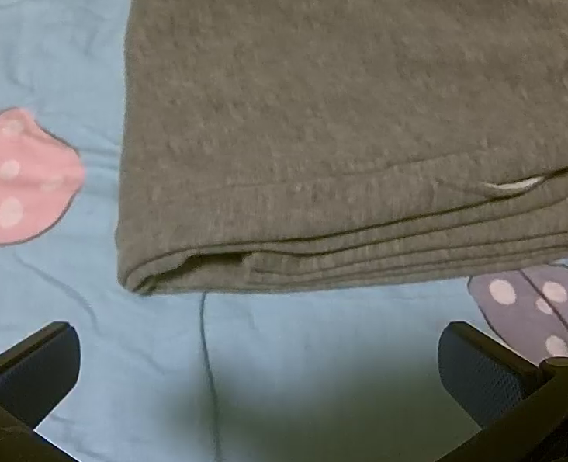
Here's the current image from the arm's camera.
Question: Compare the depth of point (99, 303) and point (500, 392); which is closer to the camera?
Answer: Point (500, 392)

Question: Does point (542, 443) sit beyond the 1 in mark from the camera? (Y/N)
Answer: Y

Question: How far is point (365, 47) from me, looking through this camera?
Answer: Around 13.1 in

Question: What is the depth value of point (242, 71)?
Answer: Around 12.8 in

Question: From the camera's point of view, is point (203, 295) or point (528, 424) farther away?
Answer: Point (203, 295)

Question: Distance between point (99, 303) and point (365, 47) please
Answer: Around 8.5 in

